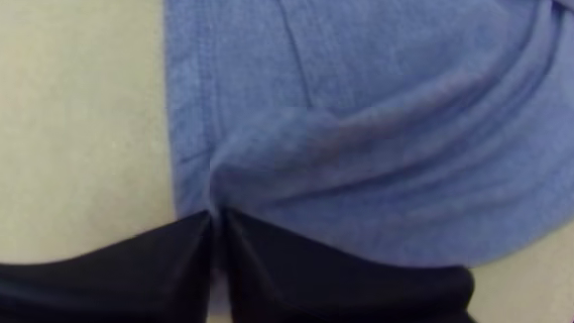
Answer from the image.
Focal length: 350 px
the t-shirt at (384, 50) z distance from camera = 14.8 centimeters.
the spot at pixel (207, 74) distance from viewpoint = 13.5 centimeters.
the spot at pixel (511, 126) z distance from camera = 15.5 centimeters.
